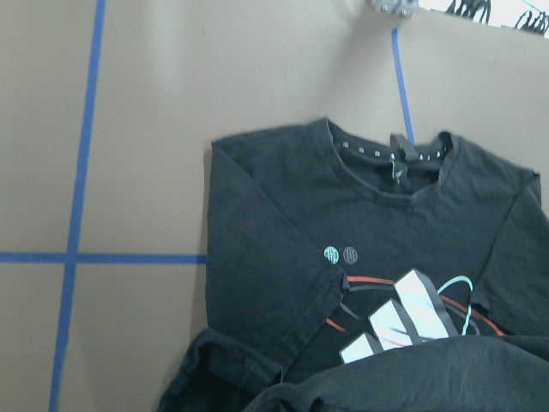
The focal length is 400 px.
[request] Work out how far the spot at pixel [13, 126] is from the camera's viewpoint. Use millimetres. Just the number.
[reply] 404
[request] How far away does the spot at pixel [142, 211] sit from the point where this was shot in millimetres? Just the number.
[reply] 411
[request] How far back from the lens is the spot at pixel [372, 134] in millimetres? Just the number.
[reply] 528
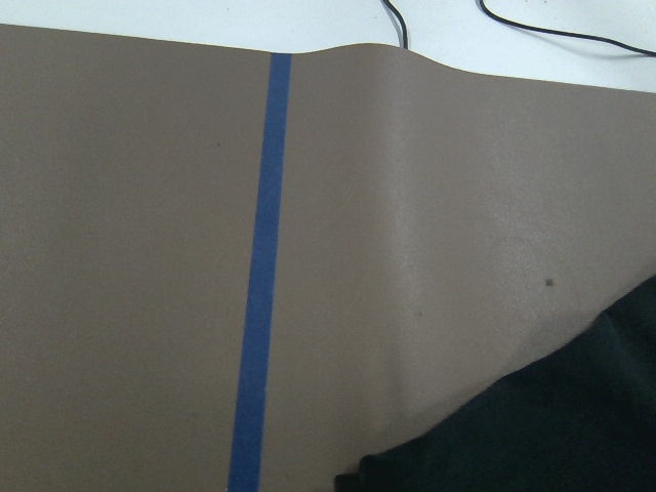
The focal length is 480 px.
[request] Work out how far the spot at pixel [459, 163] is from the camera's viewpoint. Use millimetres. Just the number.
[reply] 227
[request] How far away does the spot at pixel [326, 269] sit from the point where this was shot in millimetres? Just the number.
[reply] 196
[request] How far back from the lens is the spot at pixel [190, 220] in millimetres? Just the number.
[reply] 199
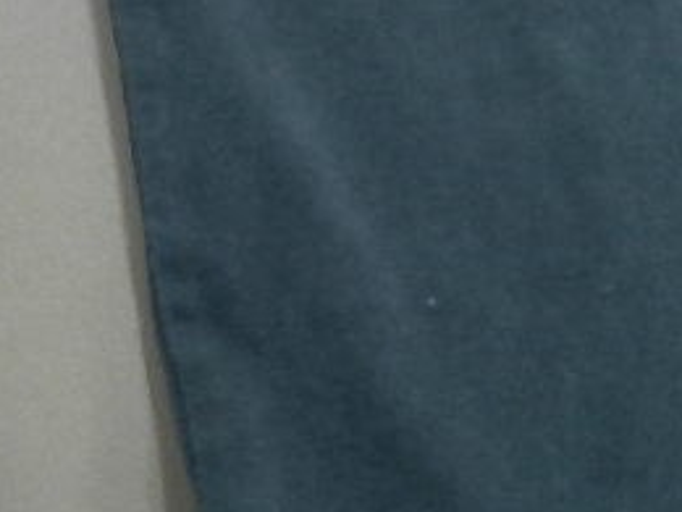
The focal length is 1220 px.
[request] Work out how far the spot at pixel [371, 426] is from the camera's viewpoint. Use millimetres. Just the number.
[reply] 168
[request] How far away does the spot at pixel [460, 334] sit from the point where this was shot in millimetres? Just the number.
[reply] 175
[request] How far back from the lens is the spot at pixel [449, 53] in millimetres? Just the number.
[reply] 181
